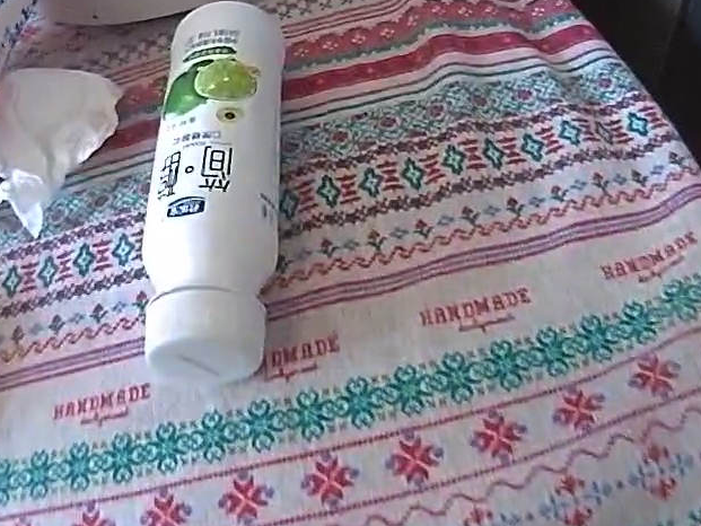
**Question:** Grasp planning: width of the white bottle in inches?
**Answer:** 1.7

